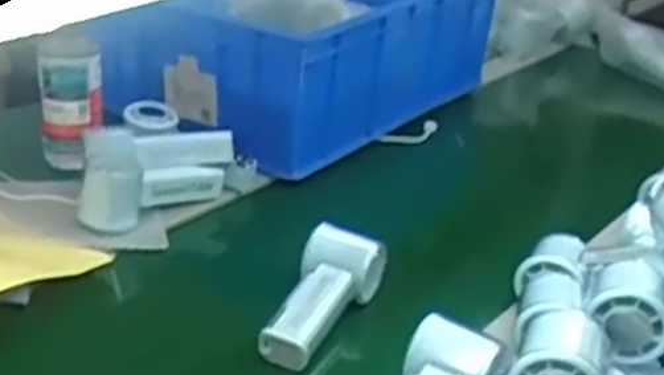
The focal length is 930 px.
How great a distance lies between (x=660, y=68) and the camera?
5.082ft

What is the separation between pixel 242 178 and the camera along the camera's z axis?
0.981m

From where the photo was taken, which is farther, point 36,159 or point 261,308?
point 36,159

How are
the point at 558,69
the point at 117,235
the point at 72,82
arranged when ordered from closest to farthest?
the point at 117,235 → the point at 72,82 → the point at 558,69

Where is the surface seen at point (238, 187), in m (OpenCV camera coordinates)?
(-0.099, 0.000, 0.977)

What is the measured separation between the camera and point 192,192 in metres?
0.939

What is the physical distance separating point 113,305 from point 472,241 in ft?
1.809

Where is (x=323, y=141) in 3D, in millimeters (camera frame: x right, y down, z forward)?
(-10, -52, 1048)

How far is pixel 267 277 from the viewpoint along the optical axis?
1003mm

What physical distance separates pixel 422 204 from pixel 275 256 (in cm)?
24.6

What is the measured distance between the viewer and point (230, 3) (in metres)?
1.176

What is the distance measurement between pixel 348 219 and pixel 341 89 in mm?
171

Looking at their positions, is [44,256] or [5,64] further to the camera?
[5,64]

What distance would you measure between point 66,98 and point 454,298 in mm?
580

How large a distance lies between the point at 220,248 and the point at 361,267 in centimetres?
22.7

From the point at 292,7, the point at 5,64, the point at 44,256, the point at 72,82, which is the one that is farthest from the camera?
the point at 292,7

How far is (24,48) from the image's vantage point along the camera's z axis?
1.061 metres

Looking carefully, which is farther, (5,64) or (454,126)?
(454,126)

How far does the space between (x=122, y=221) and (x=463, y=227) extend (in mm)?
517

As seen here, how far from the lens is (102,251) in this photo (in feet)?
2.681

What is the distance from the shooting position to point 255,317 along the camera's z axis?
96.3cm

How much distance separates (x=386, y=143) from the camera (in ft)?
3.728

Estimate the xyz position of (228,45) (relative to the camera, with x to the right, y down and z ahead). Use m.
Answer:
(-0.114, -0.156, 1.015)
